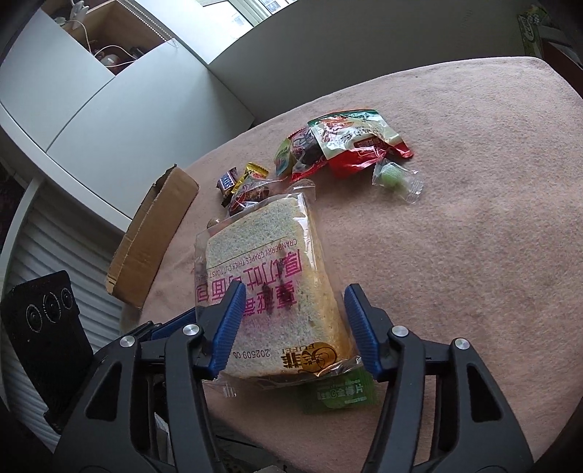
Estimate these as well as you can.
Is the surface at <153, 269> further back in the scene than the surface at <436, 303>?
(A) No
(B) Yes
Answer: (B) Yes
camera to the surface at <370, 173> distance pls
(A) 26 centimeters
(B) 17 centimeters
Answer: (B) 17 centimeters
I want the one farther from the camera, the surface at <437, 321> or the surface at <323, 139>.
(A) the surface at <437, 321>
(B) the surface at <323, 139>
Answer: (B) the surface at <323, 139>
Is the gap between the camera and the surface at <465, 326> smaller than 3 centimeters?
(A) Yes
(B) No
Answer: (B) No
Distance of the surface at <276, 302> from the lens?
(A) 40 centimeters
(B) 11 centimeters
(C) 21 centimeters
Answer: (B) 11 centimeters
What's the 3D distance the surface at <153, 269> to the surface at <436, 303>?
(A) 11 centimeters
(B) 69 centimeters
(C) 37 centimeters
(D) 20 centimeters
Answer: (C) 37 centimeters
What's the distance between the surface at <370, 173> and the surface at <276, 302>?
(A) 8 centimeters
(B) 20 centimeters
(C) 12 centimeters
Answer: (C) 12 centimeters
